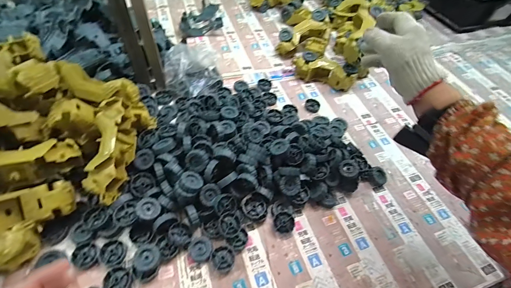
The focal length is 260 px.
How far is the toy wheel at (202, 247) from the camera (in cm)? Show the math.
Edge pixels: (200, 236), (200, 263)
True span ≈ 4.3 cm
Span in the image = 263 - 236 = 27 px
Distance from the camera = focal length · true span / span in the image = 260 · 4.3 / 27 = 41.4 cm
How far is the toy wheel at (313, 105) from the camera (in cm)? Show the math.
Edge pixels: (304, 105), (320, 105)
True span ≈ 4.1 cm
Span in the image = 320 - 304 = 16 px
Distance from the camera = focal length · true span / span in the image = 260 · 4.1 / 16 = 66.6 cm
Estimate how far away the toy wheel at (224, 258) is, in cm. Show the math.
Edge pixels: (223, 245), (223, 274)
True span ≈ 4.6 cm
Span in the image = 274 - 245 = 29 px
Distance from the camera = focal length · true span / span in the image = 260 · 4.6 / 29 = 41.2 cm
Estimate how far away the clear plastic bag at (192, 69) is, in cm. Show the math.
Edge pixels: (164, 75), (220, 75)
True span ≈ 13.7 cm
Span in the image = 220 - 164 = 56 px
Distance from the camera = focal length · true span / span in the image = 260 · 13.7 / 56 = 63.6 cm
